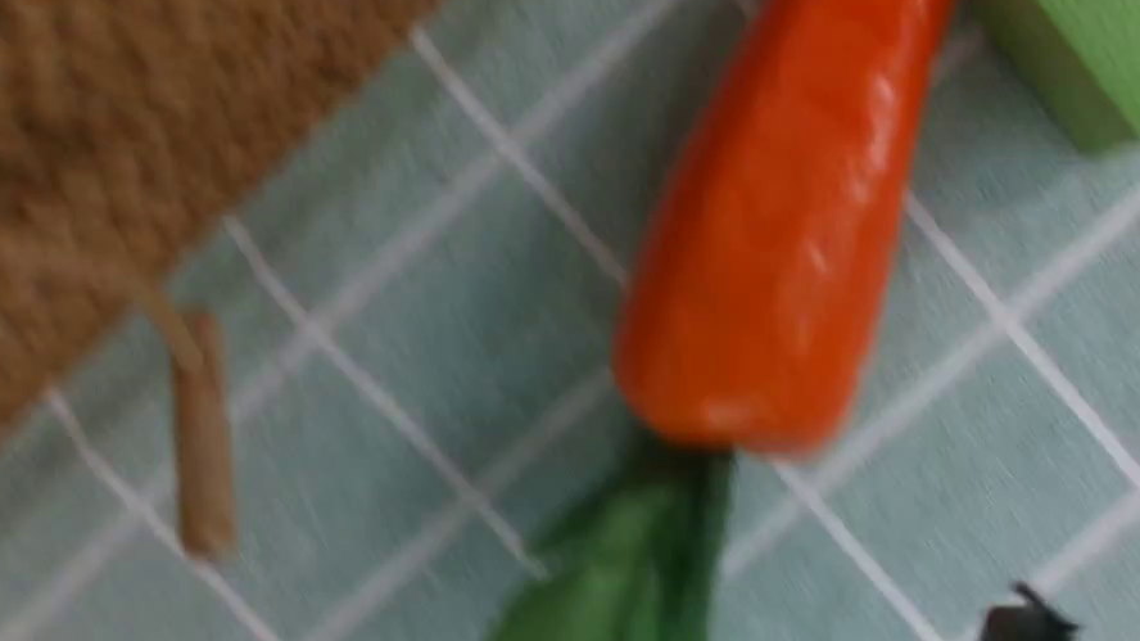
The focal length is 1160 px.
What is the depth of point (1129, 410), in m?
0.21
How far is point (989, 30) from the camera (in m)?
0.20
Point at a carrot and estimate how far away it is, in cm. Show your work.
Location: (760, 280)
Opposite edges: (689, 142), (901, 205)
Apparent size = sqrt((901 - 689)**2 + (205 - 142)**2) = 221 px
Real size ~ 3.5 cm
Distance from the camera = focal length * real size / apparent size = 1160 * 3.5 / 221 = 18.4 cm
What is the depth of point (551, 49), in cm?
21.3
